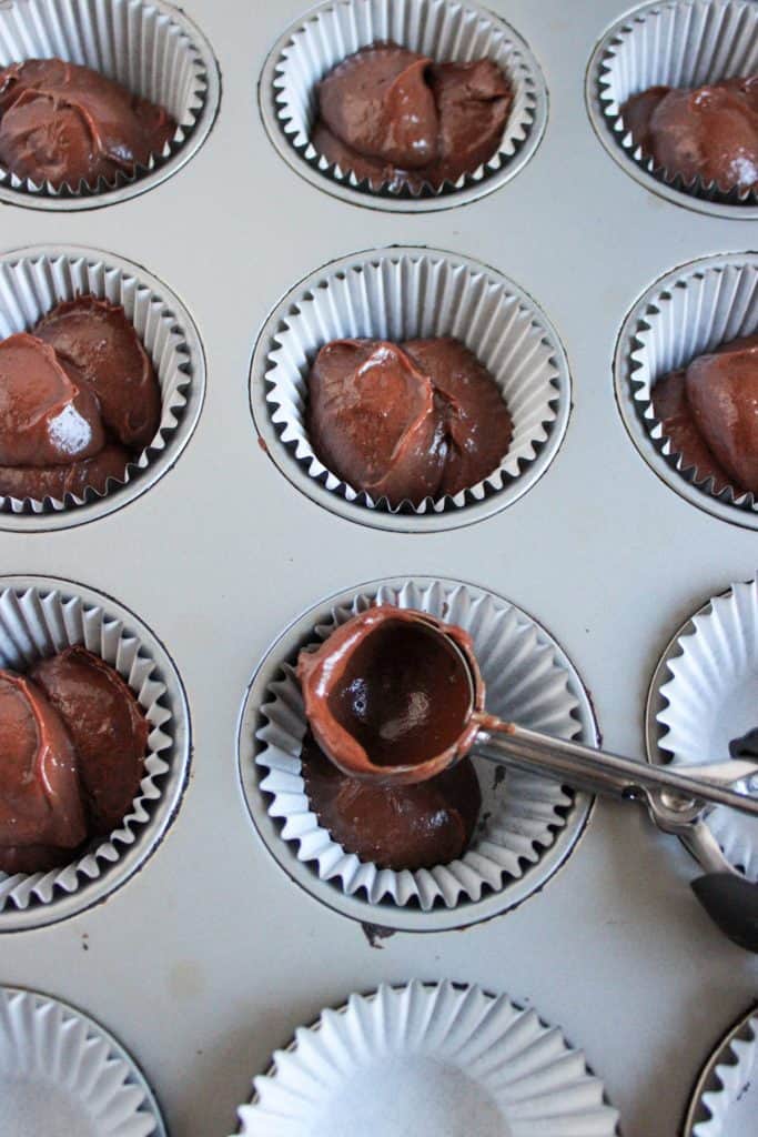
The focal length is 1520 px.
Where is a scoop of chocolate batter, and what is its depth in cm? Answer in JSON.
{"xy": [405, 418], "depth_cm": 32.9}
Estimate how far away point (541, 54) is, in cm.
36.9
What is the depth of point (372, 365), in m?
0.332
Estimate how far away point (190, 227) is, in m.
0.347
